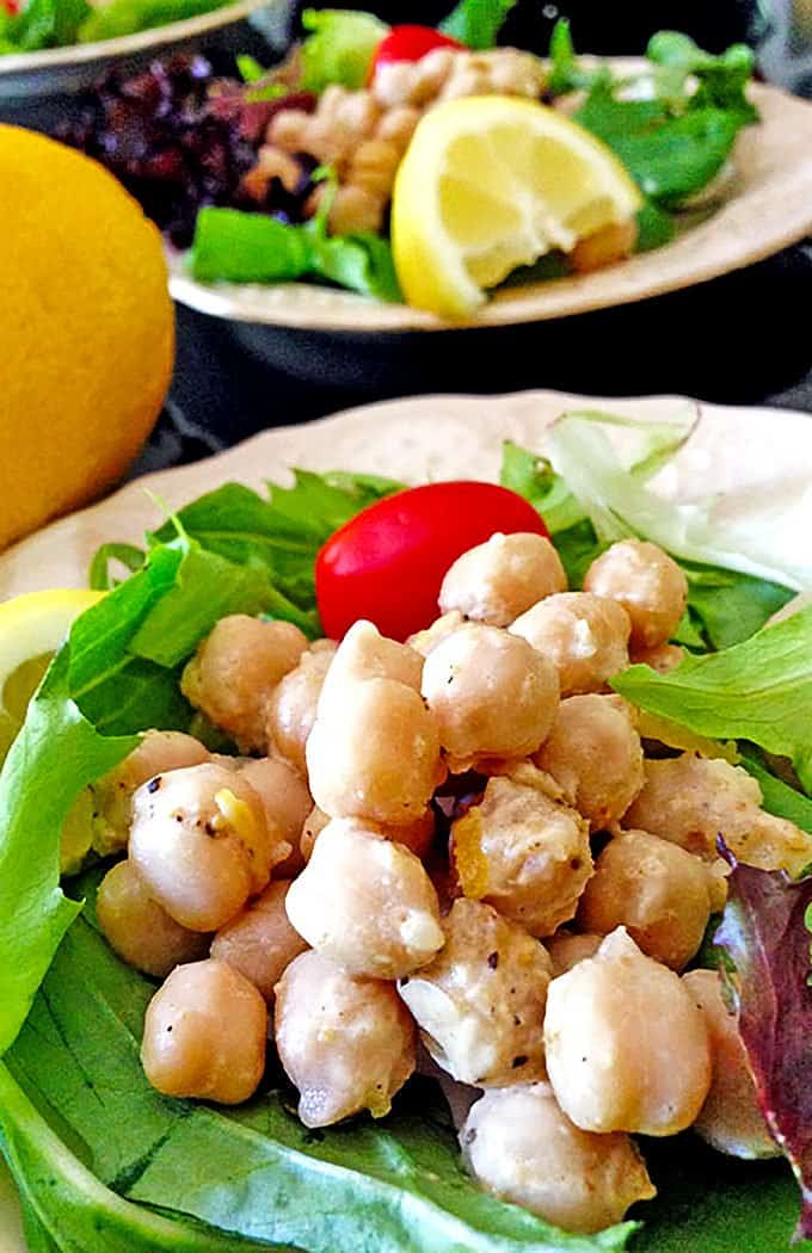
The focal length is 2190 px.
1. The chickpea at (627, 1043) is how far from the camera?
About 158 millimetres.
2. If you measured from the camera, would the spot at (88, 1013) or the red cherry tomato at (408, 554) be closer?
The spot at (88, 1013).
3. what's the real distance the chickpea at (627, 1043) to the red cherry tomato at (408, 554)
About 57 millimetres.
4. I wonder if the spot at (461, 671) is further away from the camera than the spot at (451, 346). (yes/no)
No.
5. Compute the depth of the spot at (457, 292) in camera coordinates.
About 257 millimetres.
